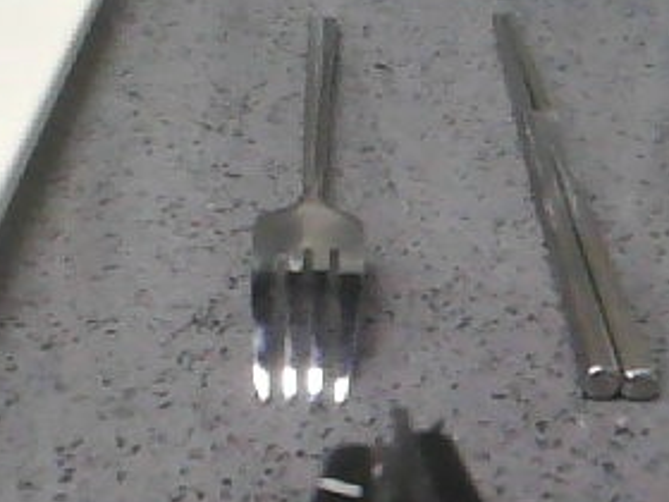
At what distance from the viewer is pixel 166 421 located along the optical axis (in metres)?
0.217

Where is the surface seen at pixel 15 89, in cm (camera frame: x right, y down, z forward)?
(-8.7, -4.4, 32.5)

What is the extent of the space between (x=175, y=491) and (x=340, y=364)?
42 mm

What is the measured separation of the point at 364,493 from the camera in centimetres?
10.1

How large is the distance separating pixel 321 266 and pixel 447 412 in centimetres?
4.1

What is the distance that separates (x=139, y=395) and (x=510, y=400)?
0.229 ft

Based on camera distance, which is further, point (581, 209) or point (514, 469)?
point (581, 209)

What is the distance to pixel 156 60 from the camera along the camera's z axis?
347 millimetres

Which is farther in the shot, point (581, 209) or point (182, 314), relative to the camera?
point (581, 209)

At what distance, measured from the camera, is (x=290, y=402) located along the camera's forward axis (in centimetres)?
22.2

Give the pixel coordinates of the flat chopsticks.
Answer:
[574,213]

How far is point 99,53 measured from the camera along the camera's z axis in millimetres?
350

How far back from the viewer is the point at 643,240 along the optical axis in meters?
0.272

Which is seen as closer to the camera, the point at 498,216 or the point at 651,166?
the point at 498,216

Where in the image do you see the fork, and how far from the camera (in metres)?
(314,240), 0.245 metres

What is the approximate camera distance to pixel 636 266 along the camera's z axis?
0.264m

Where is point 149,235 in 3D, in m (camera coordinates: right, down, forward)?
(-0.042, -0.004, 0.269)

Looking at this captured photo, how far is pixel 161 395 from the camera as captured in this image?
0.732 ft

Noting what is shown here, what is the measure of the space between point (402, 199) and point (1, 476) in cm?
12.0
